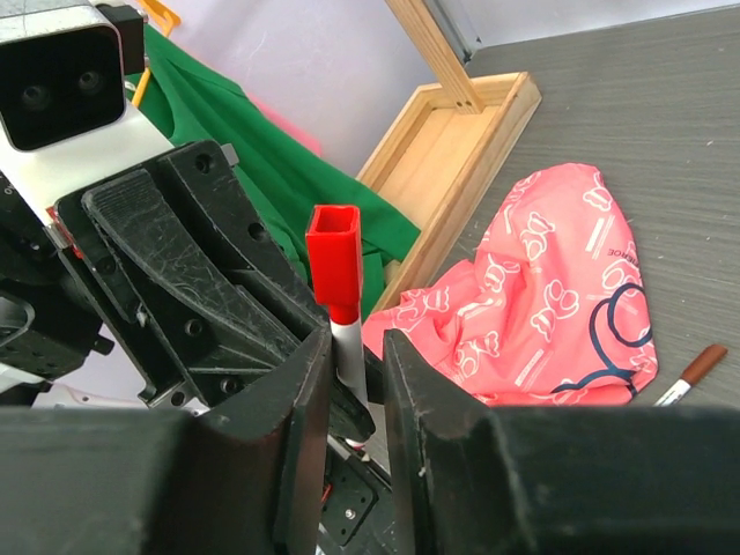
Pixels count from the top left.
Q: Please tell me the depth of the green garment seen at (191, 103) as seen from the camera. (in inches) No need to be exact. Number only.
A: 20
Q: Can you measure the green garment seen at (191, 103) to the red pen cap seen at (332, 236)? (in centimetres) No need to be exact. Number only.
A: 48
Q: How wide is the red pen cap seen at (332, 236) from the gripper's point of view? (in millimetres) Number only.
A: 13
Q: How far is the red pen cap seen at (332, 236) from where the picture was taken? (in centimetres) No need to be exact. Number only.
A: 11
